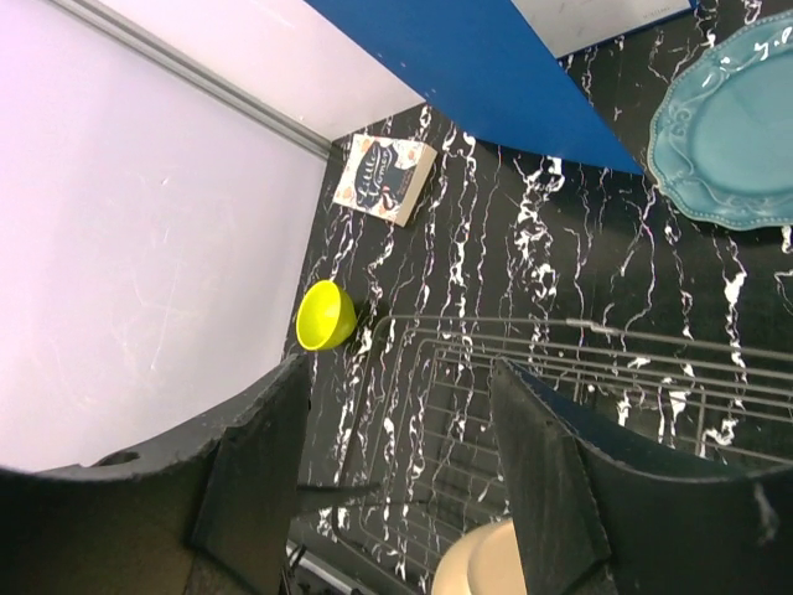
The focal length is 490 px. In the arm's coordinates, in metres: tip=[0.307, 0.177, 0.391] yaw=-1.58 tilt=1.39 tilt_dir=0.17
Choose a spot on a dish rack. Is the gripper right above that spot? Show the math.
Dish rack: at (714, 402)
Going straight down, the gripper lands at: (725, 467)
Error right in the image ≈ 0.006 m (measured in the arm's xy plane; from this camera angle, the point appears left of the landing spot)
Error up in the image ≈ 0.052 m
Image right, in the arm's axes = (cos(yaw), sin(yaw)) = (cos(-1.58), sin(-1.58)) = (-0.009, -1.000)
Image up, in the arm's axes = (-sin(yaw), cos(yaw)) = (1.000, -0.009)
Move = error right * image right + error up * image up = 0.006 * (-0.009, -1.000) + 0.052 * (1.000, -0.009) = (0.052, -0.006) m
Target = tip + move = (0.307, 0.177) + (0.052, -0.006) = (0.359, 0.171) m
Length of the move = sqrt(0.052^2 + (-0.006)^2) = 0.052 m
Lined up (within 0.02 m)? 0.052 >= 0.02, so no
